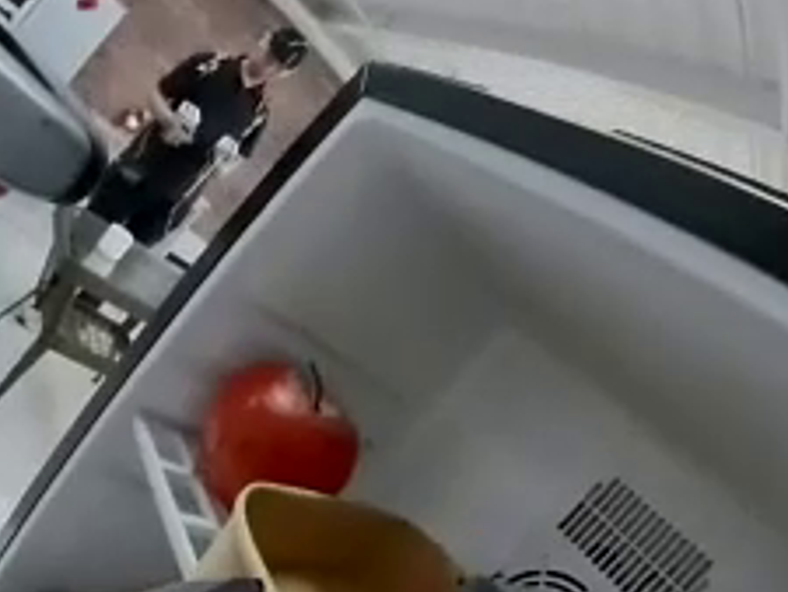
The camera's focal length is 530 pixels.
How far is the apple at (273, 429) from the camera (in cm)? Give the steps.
Real span ≈ 7.6 cm
Edges: (196, 442), (349, 418)
Span in the image = √((349 − 196)² + (442 − 418)²) = 155 px
Depth = focal length × real span / span in the image = 530 × 7.6 / 155 = 26.0 cm
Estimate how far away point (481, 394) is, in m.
0.363
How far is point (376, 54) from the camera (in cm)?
393.2
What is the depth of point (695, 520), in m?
0.257
